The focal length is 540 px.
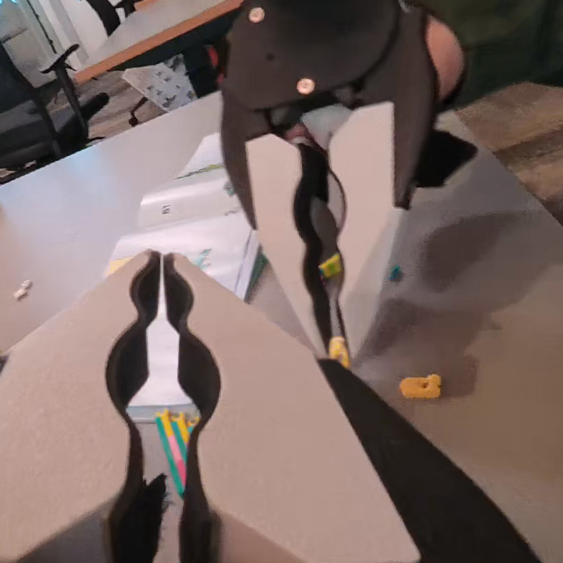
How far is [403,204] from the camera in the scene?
224mm

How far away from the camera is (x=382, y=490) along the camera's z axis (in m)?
0.08

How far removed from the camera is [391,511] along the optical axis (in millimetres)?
73

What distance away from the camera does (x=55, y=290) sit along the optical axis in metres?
0.41

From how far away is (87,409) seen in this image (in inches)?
3.10
